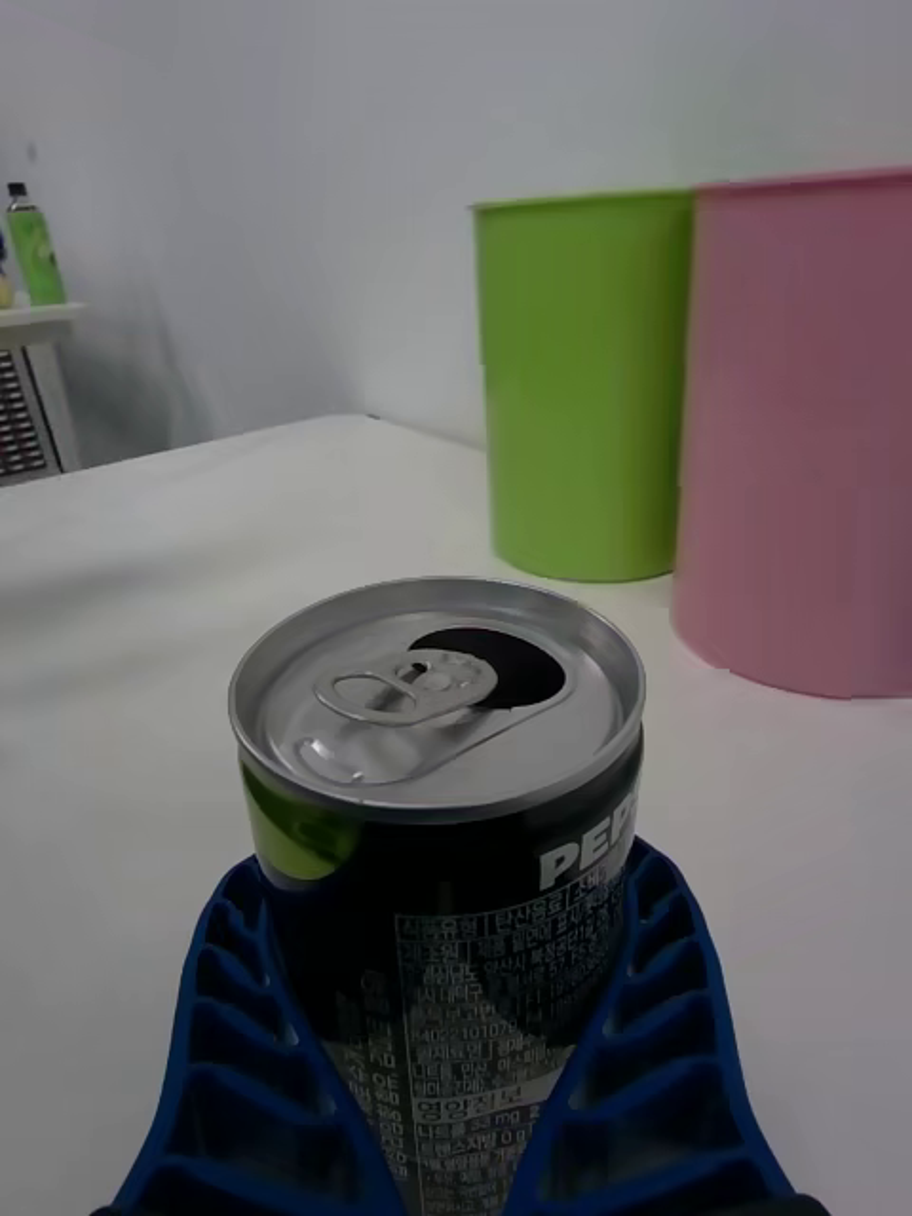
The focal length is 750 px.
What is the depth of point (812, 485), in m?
0.32
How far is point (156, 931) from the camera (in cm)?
25.9
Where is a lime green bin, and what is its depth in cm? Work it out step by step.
Position in the image: (584, 335)
Edges: (583, 198), (601, 580)
Size in the image = √((601 - 583)² + (580 - 198)²) = 382 px
Physical size ≈ 21.6 cm
Depth = focal length × physical size / size in the image = 750 × 21.6 / 382 = 42.4 cm
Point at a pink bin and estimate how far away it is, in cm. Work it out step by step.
Position in the image: (797, 534)
Edges: (792, 181), (792, 688)
Size in the image = 688 - 181 = 507 px
Physical size ≈ 21.7 cm
Depth = focal length × physical size / size in the image = 750 × 21.7 / 507 = 32.1 cm
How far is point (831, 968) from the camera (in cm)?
23.0
